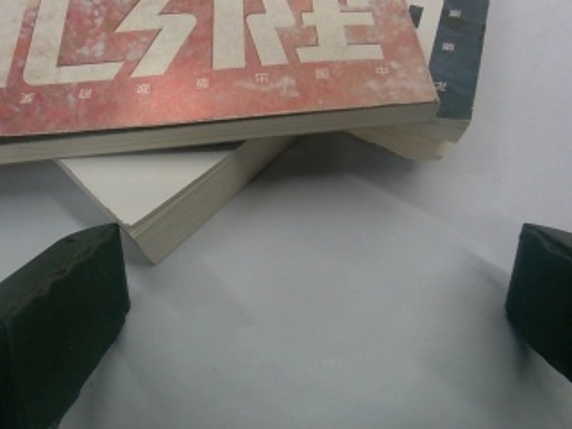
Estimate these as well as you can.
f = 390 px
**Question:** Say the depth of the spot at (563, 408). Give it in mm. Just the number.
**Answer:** 86

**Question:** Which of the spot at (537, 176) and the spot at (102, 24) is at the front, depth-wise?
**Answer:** spot at (102, 24)

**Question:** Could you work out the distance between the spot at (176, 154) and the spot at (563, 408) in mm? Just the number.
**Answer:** 104

